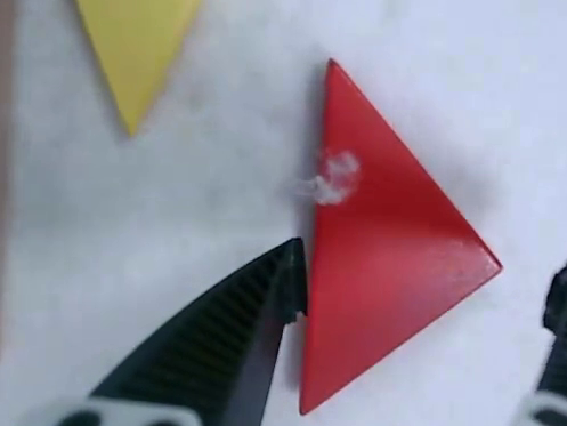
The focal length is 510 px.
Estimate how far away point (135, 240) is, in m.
0.13
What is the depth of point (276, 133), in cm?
12.8
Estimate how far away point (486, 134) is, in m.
0.13
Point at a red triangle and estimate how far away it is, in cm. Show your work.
Pixel: (399, 256)
Edges: (315, 237), (489, 251)
Size in pixels = sqrt((489 - 315)^2 + (251 - 237)^2) = 175 px
Real size: about 4.3 cm
Distance from the camera = focal length * real size / size in pixels = 510 * 4.3 / 175 = 12.5 cm
